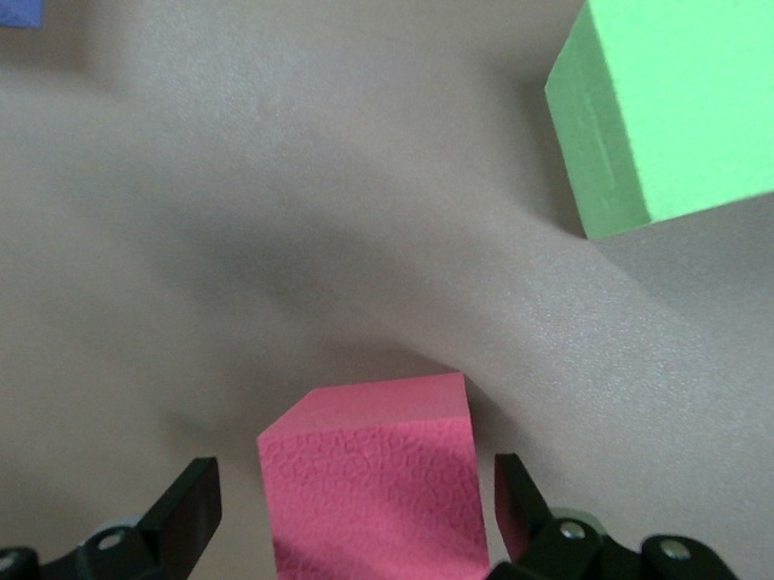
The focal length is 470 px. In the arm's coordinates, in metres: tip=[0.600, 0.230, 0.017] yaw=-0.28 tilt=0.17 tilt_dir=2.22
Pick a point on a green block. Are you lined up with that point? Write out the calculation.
Green block: at (671, 115)
Going straight down, the gripper lands at: (358, 462)
Error right in the picture ≈ 0.087 m
Error up in the picture ≈ 0.103 m
Picture right, in the arm's axes = (cos(yaw), sin(yaw)) = (cos(-0.28), sin(-0.28)) = (0.961, -0.276)
Picture up, in the arm's axes = (-sin(yaw), cos(yaw)) = (0.276, 0.961)
Move = error right * picture right + error up * picture up = 0.087 * (0.961, -0.276) + 0.103 * (0.276, 0.961) = (0.112, 0.075) m
Goal = tip + move = (0.600, 0.230) + (0.112, 0.075) = (0.712, 0.305) m
Distance to move = sqrt(0.112^2 + 0.075^2) = 0.135 m
Lined up (within 0.02 m)? 0.135 >= 0.02, so no
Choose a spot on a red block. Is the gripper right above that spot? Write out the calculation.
Red block: at (376, 485)
Going straight down, the gripper lands at: (358, 462)
Error right in the picture ≈ 0.012 m
Error up in the picture ≈ 0.008 m, ignoring height (the point only appears below the landing spot because of the viewpoint)
Picture right, in the arm's axes = (cos(yaw), sin(yaw)) = (cos(-0.28), sin(-0.28)) = (0.961, -0.276)
Picture up, in the arm's axes = (-sin(yaw), cos(yaw)) = (0.276, 0.961)
Move = error right * picture right + error up * picture up = 0.012 * (0.961, -0.276) + 0.008 * (0.276, 0.961) = (0.014, 0.004) m
Goal = tip + move = (0.600, 0.230) + (0.014, 0.004) = (0.614, 0.234) m
Distance to move = sqrt(0.014^2 + 0.004^2) = 0.015 m
Lined up (within 0.02 m)? 0.015 < 0.02, so yes
